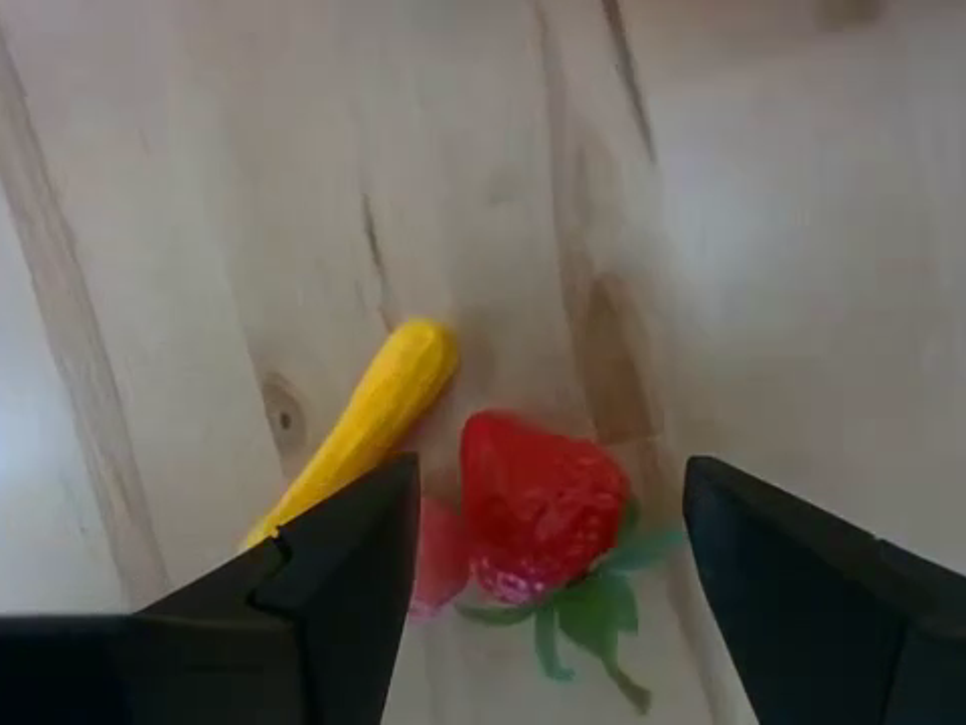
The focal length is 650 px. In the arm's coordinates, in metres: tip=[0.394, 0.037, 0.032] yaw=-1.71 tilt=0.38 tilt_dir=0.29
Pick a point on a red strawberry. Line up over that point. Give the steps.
Red strawberry: pixel (538, 502)
Going straight down, the gripper lands at: (557, 477)
Offset right in the picture ≈ -0.002 m
Offset up in the picture ≈ -0.004 m
Picture right, in the arm's axes = (cos(yaw), sin(yaw)) = (cos(-1.71), sin(-1.71)) = (-0.139, -0.990)
Picture up, in the arm's axes = (-sin(yaw), cos(yaw)) = (0.990, -0.139)
Move = offset right × picture right + offset up × picture up = -0.002 × (-0.139, -0.990) + (-0.004) × (0.990, -0.139) = (-0.004, 0.003) m
Goal = tip + move = (0.394, 0.037) + (-0.004, 0.003) = (0.390, 0.040) m
Distance to move = √((-0.004)² + 0.003²) = 0.005 m
Already lined up (within 0.02 m)? 0.005 < 0.02, so yes
